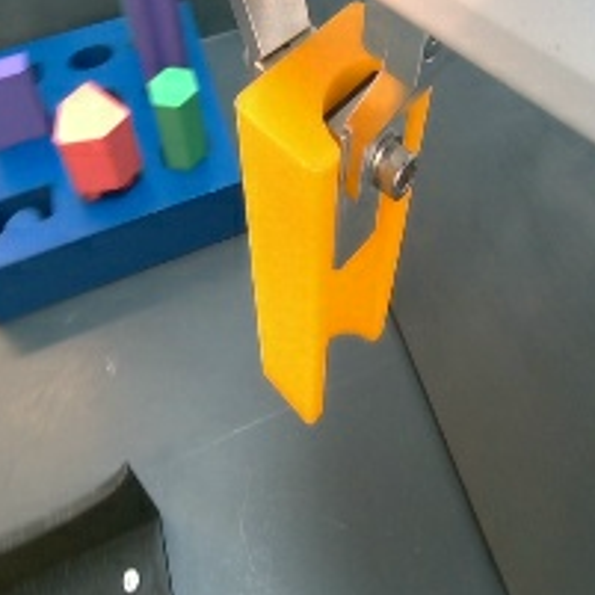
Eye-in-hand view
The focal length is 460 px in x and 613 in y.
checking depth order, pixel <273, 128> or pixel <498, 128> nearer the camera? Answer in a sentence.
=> Comparing how far pixel <273, 128> and pixel <498, 128> are from the camera, the nearer is pixel <273, 128>.
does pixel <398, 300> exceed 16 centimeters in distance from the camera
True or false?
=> true
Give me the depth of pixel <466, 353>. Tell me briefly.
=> Pixel <466, 353> has a depth from the camera of 33.4 centimeters.
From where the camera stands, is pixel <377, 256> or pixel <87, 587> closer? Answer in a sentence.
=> In this photo, of pixel <377, 256> and pixel <87, 587>, the one closer to the camera is pixel <377, 256>.
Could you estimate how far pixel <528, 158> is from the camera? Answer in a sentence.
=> From the viewpoint of this photo, pixel <528, 158> is 32.0 centimeters away.
